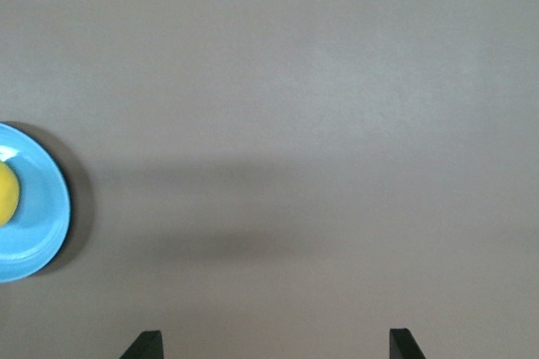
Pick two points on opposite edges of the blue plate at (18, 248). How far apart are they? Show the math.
Actual size ≈ 17.4 cm
Opposite edges: (26, 135), (26, 275)
Size in pixels = 275 − 135 = 140 px
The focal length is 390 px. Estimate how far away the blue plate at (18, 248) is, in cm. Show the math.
Depth = focal length × actual size ÷ size in pixels = 390 × 17.4 ÷ 140 = 48.5 cm
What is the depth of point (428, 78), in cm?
45.5
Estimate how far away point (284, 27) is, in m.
0.445
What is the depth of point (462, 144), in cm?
46.8
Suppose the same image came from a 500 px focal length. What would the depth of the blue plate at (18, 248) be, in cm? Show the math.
Depth = focal length × actual size ÷ size in pixels = 500 × 17.4 ÷ 140 = 62.1 cm
